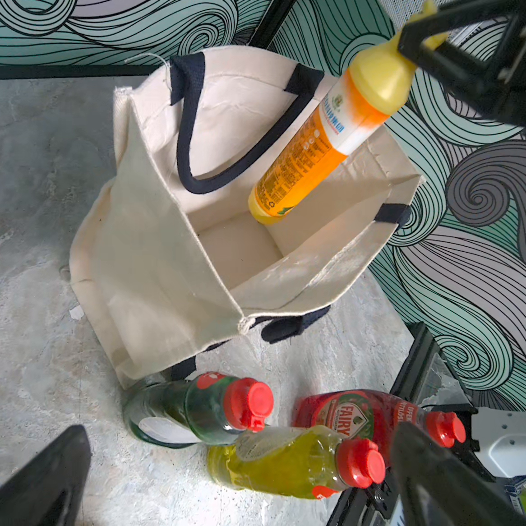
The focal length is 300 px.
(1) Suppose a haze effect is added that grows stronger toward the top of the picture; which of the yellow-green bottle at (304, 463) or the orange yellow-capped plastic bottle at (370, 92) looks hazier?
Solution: the orange yellow-capped plastic bottle
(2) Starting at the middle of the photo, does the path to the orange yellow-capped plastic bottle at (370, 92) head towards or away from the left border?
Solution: away from
